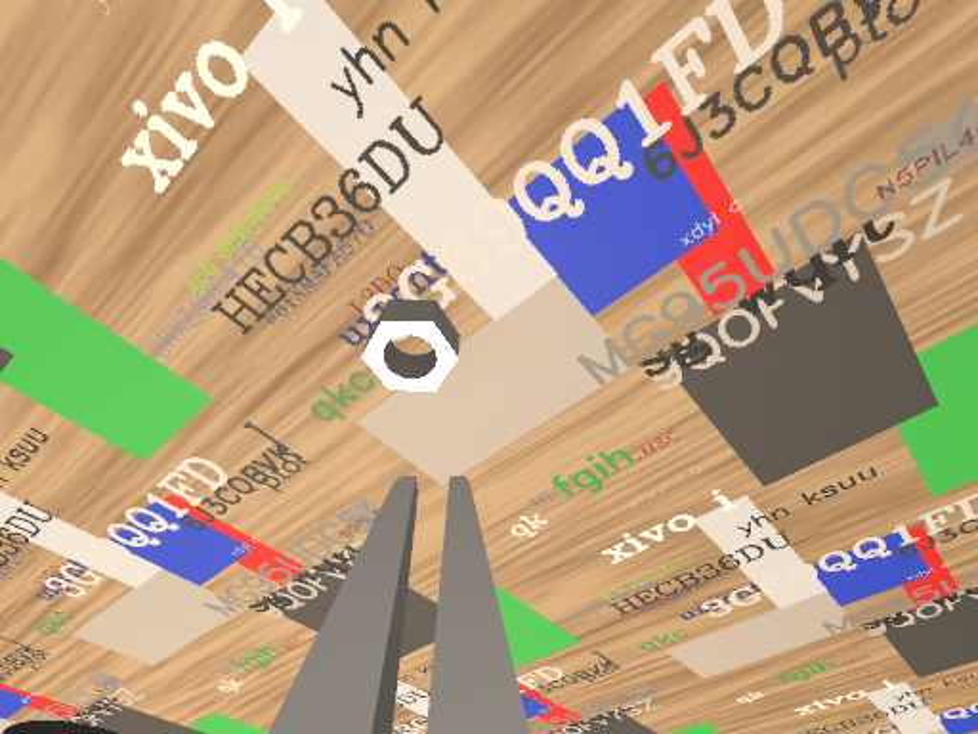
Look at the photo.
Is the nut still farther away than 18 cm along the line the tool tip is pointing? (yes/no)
no

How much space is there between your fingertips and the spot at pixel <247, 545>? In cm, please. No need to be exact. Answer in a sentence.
That's about 18 cm.

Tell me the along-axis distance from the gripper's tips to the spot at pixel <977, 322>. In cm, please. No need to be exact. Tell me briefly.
Around 8 cm forward.

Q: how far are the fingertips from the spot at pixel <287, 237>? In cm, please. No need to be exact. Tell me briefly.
Looks like 9 cm.

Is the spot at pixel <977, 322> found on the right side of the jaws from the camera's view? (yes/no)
yes

